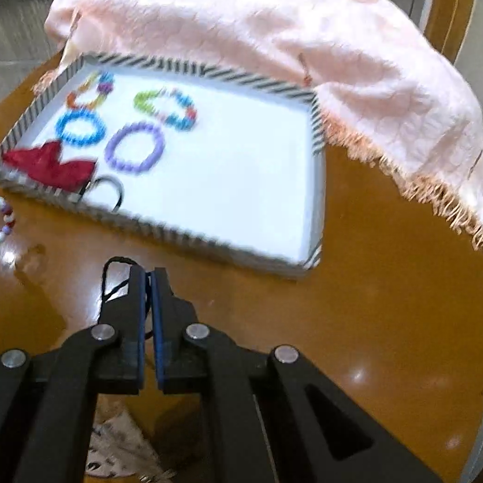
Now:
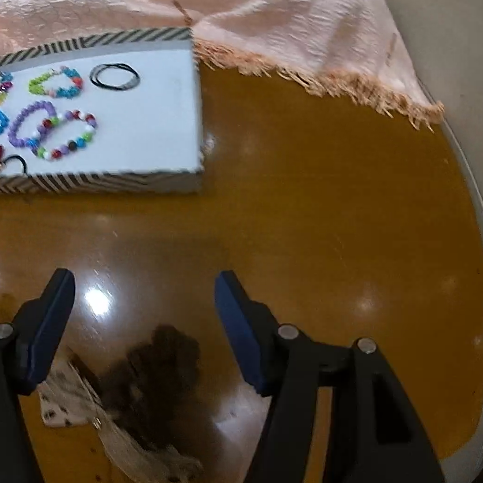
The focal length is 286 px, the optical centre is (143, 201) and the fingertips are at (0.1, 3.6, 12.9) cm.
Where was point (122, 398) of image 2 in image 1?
[180, 460]
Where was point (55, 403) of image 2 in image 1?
[104, 456]
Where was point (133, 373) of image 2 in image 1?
[194, 440]
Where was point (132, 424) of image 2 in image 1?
out of view
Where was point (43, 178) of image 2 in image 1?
[152, 227]
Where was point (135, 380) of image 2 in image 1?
[197, 445]
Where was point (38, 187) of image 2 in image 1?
[139, 231]
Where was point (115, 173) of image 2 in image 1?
[233, 247]
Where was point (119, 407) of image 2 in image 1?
[177, 468]
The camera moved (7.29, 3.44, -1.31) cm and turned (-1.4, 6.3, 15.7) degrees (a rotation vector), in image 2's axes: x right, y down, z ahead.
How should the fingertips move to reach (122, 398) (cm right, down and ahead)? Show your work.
Match in image 1: (180, 460)
Lens distortion: too large to triangulate
Depth by eye ≈ 15.7 cm
Right of the camera ≈ -1.4 cm
Down from the camera ≈ 13.2 cm
From the fingertips = (right, down, depth) − fingertips = (-1.4, 13.2, 15.7) − (0.1, 3.6, 12.9) = (-1.5, 9.6, 2.8) cm
If I closed now, would that point be between the fingertips? no
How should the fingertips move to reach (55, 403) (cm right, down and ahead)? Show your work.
Match in image 1: (104, 456)
Lens distortion: too large to triangulate
Depth by eye ≈ 16.7 cm
Right of the camera ≈ -6.5 cm
Down from the camera ≈ 15.1 cm
From the fingertips = (right, down, depth) − fingertips = (-6.5, 15.1, 16.7) − (0.1, 3.6, 12.9) = (-6.6, 11.5, 3.8) cm
If I closed now, would that point be between the fingertips? no
